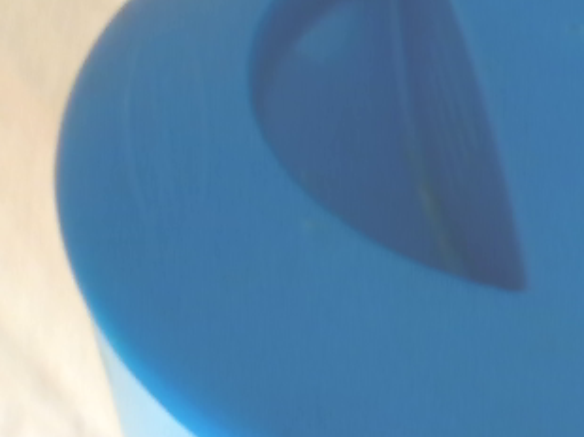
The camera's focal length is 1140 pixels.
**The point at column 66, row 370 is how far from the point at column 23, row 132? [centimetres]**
8.6

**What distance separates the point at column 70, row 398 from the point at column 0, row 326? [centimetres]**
3.6

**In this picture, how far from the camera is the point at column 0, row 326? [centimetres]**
39.2

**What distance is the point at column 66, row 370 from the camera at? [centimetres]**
40.1

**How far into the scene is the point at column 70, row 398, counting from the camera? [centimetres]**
40.5

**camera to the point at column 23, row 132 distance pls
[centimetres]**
37.1

